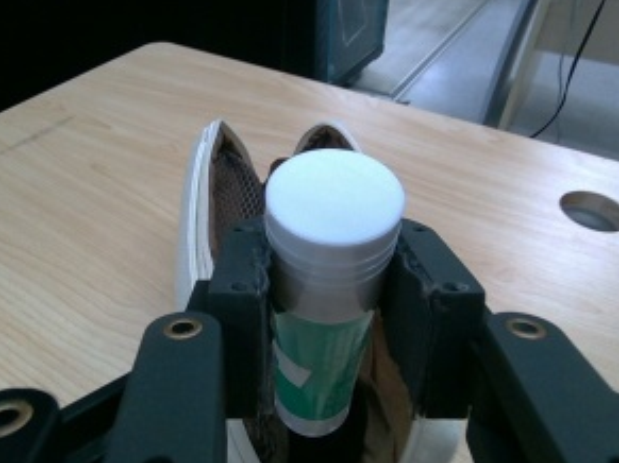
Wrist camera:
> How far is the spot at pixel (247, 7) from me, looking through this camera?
about 1301 millimetres
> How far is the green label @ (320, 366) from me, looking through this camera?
about 111 millimetres
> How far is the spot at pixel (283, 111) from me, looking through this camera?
about 477 millimetres
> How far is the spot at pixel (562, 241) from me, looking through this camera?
about 345 millimetres
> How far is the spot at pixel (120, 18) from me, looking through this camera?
about 1020 millimetres
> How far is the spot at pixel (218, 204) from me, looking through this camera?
about 249 millimetres
